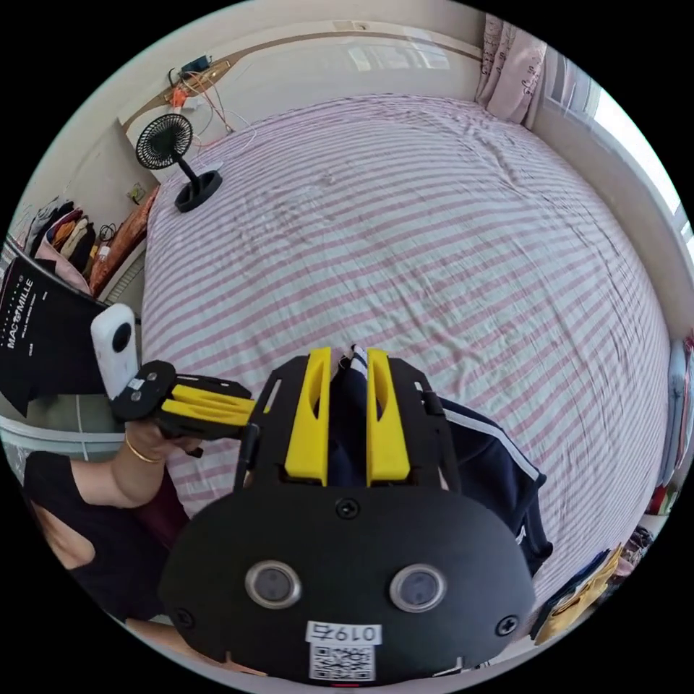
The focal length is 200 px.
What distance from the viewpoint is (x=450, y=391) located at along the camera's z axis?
236 millimetres

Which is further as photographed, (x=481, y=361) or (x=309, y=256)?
(x=309, y=256)

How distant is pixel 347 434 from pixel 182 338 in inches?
12.66

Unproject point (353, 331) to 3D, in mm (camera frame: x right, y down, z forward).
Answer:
(6, -28, 261)

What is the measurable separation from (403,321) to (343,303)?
0.276 feet

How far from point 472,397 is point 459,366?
1.74 inches

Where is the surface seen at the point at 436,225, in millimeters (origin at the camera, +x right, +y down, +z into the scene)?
(148, -214, 287)

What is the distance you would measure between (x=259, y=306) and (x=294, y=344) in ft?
0.289

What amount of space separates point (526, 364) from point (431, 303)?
17.0 cm

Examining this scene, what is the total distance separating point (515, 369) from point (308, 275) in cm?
32.9

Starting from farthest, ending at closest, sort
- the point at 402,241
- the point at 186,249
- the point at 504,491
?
the point at 186,249, the point at 402,241, the point at 504,491

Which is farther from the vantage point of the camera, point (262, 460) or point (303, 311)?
point (303, 311)

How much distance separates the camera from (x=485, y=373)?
9.26 inches

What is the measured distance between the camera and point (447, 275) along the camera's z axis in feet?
0.875

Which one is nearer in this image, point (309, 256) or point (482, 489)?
point (482, 489)

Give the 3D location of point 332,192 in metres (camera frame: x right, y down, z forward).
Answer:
(-0.031, -0.309, 0.321)

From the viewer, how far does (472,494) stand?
0.611 ft

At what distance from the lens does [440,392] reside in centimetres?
23.7

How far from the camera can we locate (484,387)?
0.232m

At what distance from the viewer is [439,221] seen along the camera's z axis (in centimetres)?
28.8

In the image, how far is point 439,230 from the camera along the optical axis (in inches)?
11.18

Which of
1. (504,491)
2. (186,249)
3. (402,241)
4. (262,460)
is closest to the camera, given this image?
(262,460)

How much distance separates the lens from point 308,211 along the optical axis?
1.033 feet
